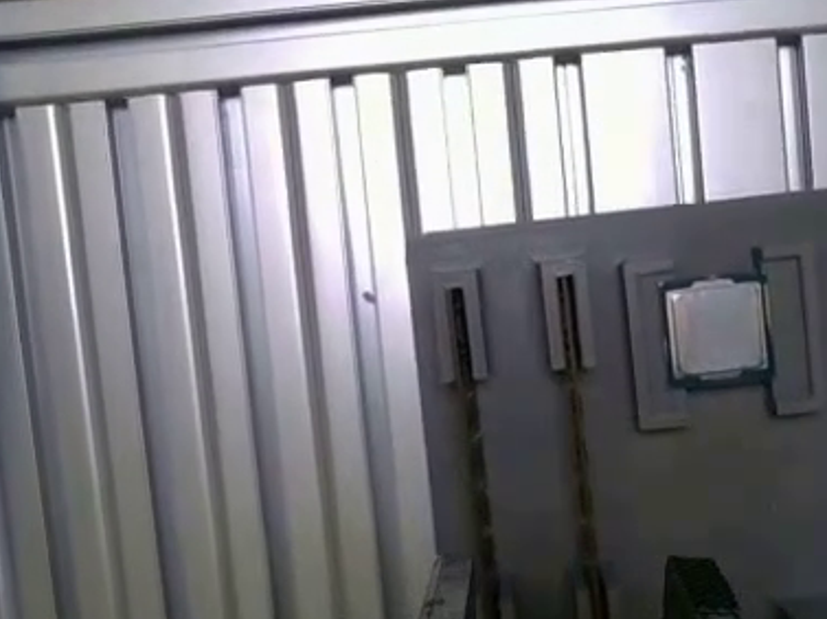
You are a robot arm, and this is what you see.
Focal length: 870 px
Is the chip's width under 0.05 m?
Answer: yes
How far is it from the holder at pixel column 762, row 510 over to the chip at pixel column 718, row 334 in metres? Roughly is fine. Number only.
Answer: 0.07
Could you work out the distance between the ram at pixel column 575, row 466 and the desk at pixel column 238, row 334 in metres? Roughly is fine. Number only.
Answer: 0.13
